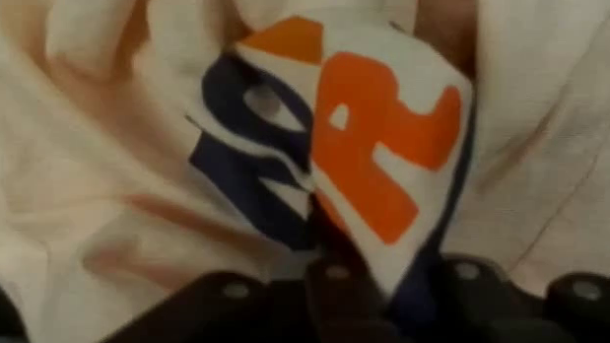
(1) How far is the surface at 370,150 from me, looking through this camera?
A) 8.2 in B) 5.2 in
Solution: B)
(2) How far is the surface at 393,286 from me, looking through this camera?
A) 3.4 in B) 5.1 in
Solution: B)
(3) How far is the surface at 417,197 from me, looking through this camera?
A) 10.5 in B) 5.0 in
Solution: B)
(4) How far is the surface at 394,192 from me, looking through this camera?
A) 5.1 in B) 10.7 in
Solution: A)
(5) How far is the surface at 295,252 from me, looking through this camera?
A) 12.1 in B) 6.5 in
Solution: B)
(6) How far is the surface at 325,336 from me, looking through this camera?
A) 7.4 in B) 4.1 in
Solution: B)
